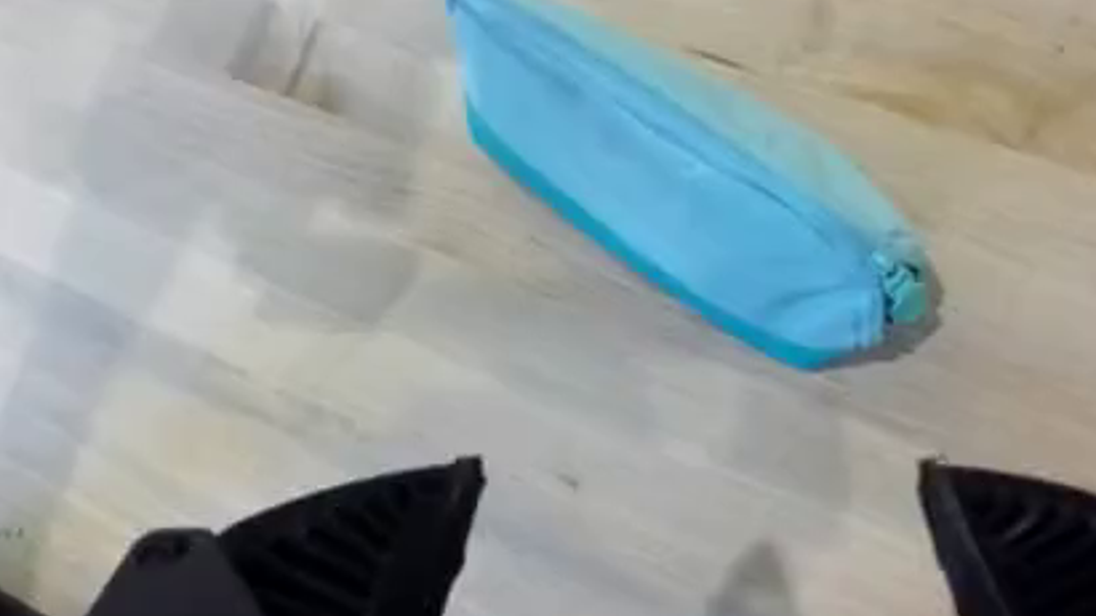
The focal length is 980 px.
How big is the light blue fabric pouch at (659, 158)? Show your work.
Actual span ~ 23.5 cm
Edge pixels: (452, 20), (905, 322)
Apparent span = sqrt((905 - 452)**2 + (322 - 20)**2) = 544 px
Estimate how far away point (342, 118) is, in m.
0.501
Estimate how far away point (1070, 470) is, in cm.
39.9
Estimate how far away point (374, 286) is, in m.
0.479
